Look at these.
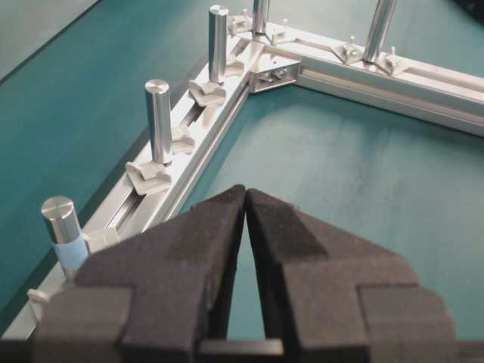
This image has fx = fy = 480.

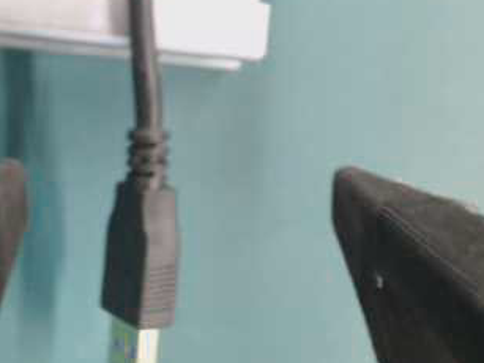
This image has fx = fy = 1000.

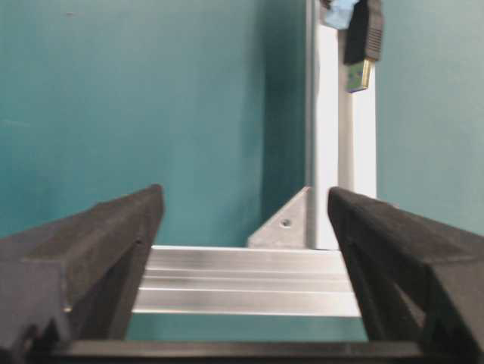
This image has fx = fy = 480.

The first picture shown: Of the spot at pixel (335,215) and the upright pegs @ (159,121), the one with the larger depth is the spot at pixel (335,215).
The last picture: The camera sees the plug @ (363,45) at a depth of 0.205m.
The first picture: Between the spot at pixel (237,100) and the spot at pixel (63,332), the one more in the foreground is the spot at pixel (63,332).
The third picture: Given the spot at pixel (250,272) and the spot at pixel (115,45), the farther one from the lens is the spot at pixel (115,45).
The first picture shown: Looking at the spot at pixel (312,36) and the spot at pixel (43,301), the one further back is the spot at pixel (312,36).
